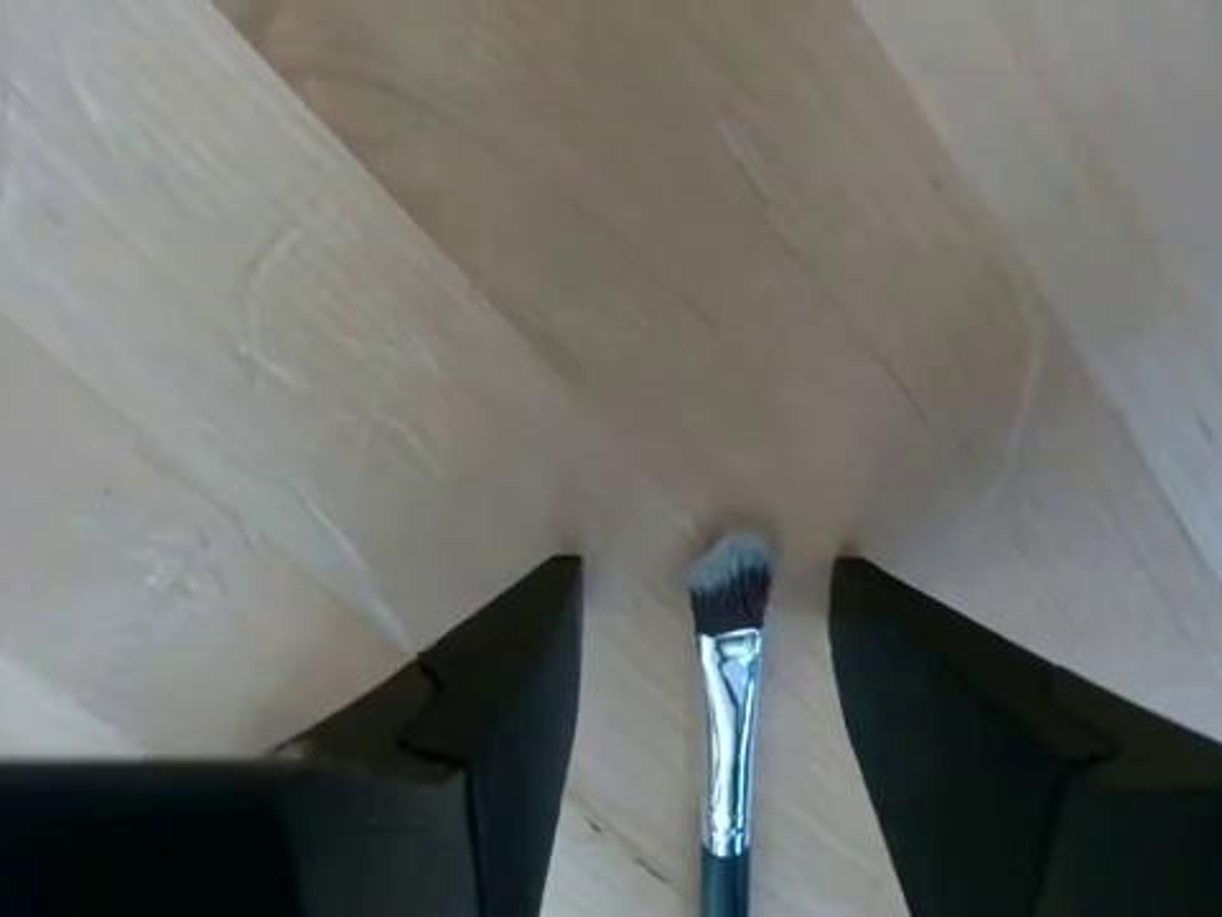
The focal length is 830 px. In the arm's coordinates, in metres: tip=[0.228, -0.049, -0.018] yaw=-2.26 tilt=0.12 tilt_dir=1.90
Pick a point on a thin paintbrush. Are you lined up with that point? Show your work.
Thin paintbrush: at (724, 701)
Going straight down, the gripper lands at: (717, 592)
Gap right in the picture ≈ 0.003 m
Gap up in the picture ≈ -0.017 m
Picture right, in the arm's axes = (cos(yaw), sin(yaw)) = (cos(-2.26), sin(-2.26)) = (-0.636, -0.772)
Picture up, in the arm's axes = (-sin(yaw), cos(yaw)) = (0.772, -0.636)
Move = gap right × picture right + gap up × picture up = 0.003 × (-0.636, -0.772) + (-0.017) × (0.772, -0.636) = (-0.015, 0.008) m
New position = tip + move = (0.228, -0.049) + (-0.015, 0.008) = (0.213, -0.041) m
Distance to move = √((-0.015)² + 0.008²) = 0.017 m
Lined up (within 0.02 m)? 0.017 < 0.02, so yes
